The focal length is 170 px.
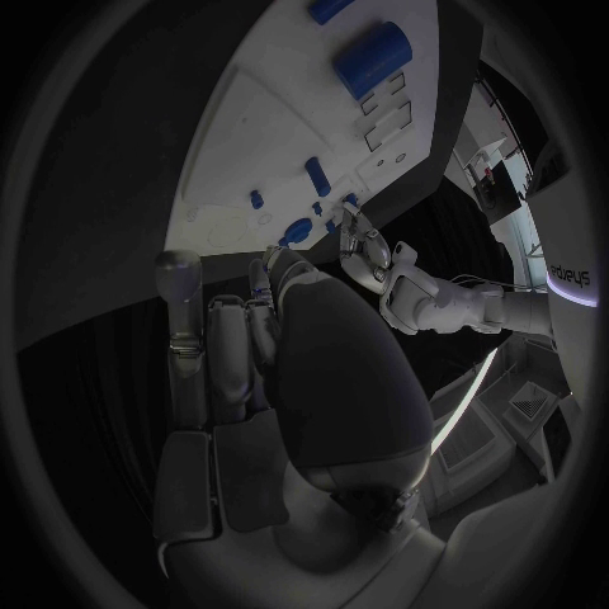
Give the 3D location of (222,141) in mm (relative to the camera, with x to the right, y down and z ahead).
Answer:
(-62, -104, 104)

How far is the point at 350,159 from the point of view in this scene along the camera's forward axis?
0.687 feet

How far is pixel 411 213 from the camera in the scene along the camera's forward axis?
3.175 feet

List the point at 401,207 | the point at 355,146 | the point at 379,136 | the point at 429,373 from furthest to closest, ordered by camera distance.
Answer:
the point at 429,373
the point at 401,207
the point at 355,146
the point at 379,136

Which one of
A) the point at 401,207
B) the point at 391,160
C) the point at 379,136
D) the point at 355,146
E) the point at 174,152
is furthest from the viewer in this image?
the point at 401,207

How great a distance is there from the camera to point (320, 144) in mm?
153

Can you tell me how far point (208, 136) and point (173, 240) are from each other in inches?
5.32

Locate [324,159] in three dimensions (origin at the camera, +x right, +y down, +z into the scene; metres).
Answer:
(0.029, -0.139, 0.175)

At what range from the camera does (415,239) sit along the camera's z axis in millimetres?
973

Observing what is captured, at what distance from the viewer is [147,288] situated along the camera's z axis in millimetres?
229

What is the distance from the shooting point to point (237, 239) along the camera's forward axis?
0.266 metres

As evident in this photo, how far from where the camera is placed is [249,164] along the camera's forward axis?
0.451 ft

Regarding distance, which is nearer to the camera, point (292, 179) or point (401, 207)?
point (292, 179)

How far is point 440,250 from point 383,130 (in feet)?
4.035

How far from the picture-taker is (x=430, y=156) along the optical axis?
0.272 metres

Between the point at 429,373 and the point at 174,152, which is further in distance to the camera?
the point at 429,373

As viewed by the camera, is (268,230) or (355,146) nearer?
(355,146)

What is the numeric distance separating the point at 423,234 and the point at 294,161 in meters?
1.209

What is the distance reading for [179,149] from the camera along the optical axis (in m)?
0.102

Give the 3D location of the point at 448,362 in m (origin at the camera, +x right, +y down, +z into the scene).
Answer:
(1.060, 0.335, 0.913)

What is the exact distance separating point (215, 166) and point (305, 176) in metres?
0.113

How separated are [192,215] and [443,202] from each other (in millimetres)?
1531
